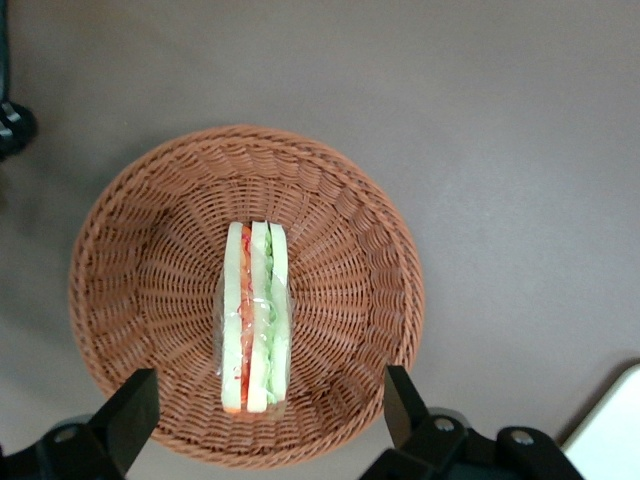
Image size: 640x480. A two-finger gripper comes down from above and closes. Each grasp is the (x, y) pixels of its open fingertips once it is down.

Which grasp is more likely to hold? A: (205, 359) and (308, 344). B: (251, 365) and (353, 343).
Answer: A

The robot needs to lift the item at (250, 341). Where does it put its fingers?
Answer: [[198, 358], [318, 344]]

